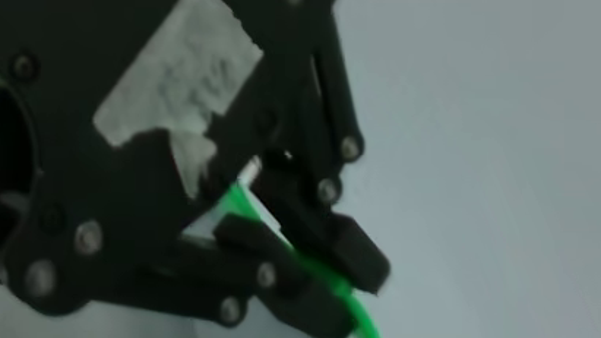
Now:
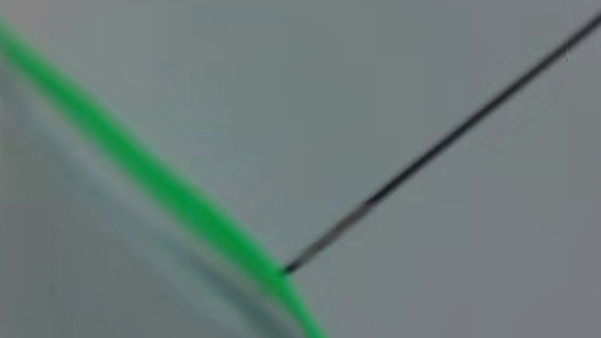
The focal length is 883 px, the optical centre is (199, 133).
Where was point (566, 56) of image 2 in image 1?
out of view
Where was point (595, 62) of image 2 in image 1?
out of view
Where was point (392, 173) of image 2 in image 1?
out of view
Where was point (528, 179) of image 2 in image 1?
out of view
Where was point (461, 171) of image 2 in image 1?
out of view
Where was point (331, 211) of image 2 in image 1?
out of view
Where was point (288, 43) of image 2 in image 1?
out of view
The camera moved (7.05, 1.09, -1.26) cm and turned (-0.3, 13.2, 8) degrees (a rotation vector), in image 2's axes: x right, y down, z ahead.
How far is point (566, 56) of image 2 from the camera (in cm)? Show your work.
Same point in image 1: out of view, so can't triangulate
Depth by eye ~ 37.5 cm
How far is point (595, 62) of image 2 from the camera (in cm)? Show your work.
Same point in image 1: out of view, so can't triangulate
Depth by eye ~ 36.8 cm
